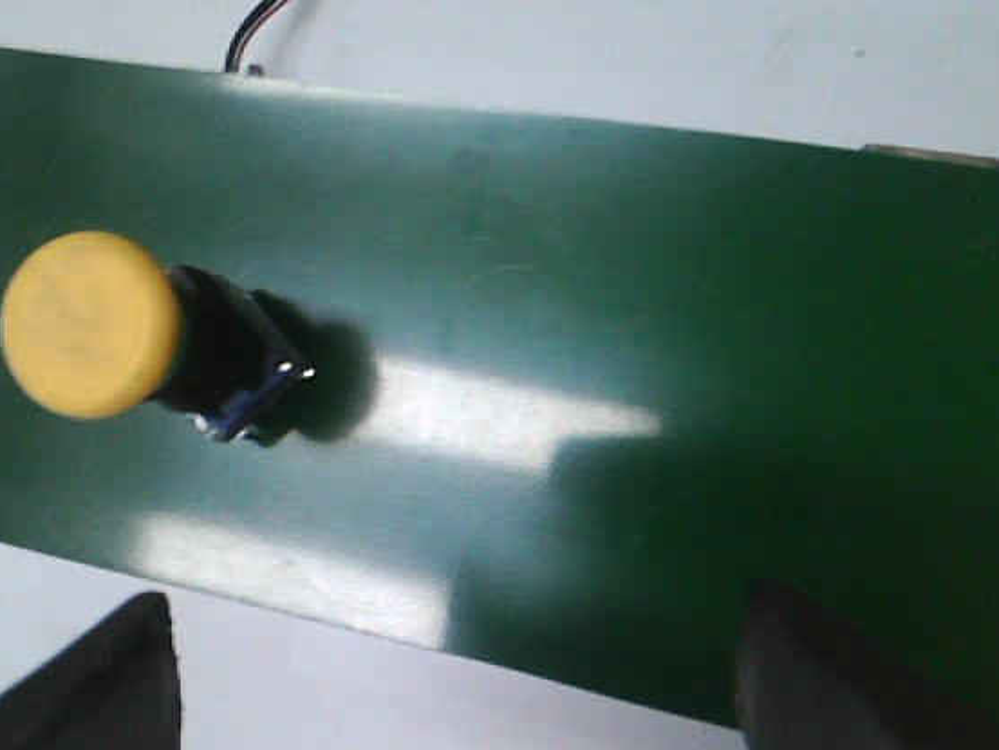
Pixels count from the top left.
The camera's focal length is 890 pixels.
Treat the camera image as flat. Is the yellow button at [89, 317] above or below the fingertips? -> Above.
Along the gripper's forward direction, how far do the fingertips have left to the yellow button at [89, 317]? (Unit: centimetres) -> 2.7 centimetres.
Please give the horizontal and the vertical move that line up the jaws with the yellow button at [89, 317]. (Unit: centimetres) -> Left: 5.6 centimetres, then up: 3.8 centimetres.
